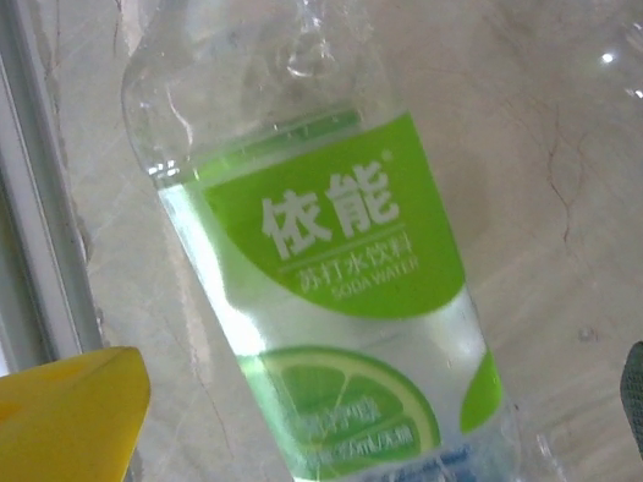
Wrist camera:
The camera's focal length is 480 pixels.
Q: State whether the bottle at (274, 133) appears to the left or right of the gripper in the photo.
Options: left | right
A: left
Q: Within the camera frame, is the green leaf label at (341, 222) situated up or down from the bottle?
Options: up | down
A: down
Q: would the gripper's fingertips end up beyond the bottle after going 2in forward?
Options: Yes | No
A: Yes
